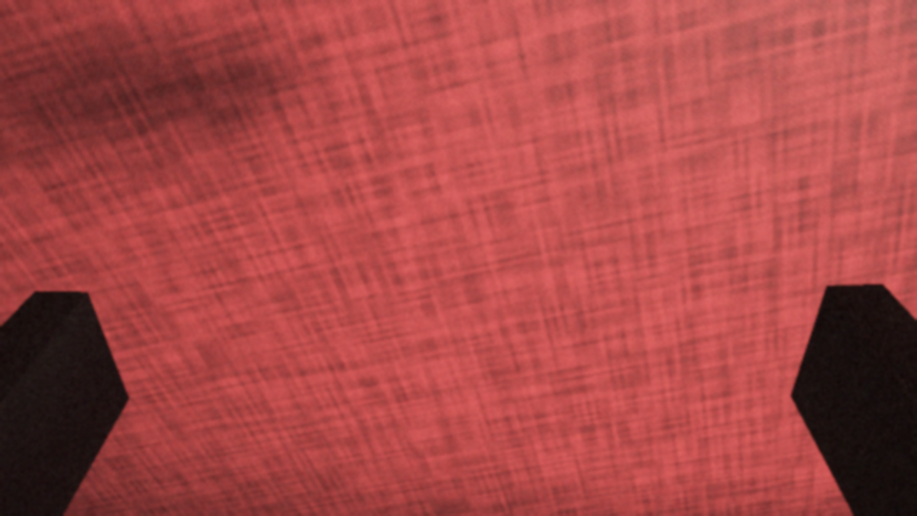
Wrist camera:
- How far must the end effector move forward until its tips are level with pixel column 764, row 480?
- ~12.7 centimetres
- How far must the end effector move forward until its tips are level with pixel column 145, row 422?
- ~12.3 centimetres
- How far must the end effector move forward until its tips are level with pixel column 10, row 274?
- ~12.1 centimetres
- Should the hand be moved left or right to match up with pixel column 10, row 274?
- left
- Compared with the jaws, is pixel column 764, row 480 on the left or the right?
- right
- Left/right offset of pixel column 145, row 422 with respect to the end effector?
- 12.6 centimetres to the left
